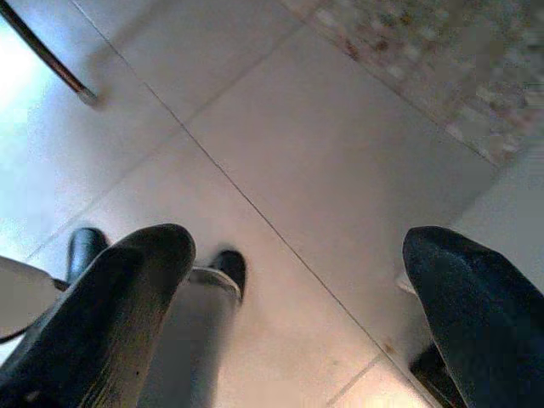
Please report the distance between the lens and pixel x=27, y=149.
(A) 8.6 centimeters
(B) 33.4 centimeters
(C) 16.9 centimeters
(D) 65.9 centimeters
(D) 65.9 centimeters

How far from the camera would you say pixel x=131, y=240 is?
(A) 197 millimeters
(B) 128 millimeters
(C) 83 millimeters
(C) 83 millimeters

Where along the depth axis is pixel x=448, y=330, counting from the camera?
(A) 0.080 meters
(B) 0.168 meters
(A) 0.080 meters

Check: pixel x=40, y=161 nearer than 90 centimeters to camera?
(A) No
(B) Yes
(B) Yes

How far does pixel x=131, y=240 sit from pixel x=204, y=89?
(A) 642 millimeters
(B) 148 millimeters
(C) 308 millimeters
(A) 642 millimeters

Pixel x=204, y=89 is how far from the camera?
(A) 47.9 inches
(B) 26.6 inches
(B) 26.6 inches

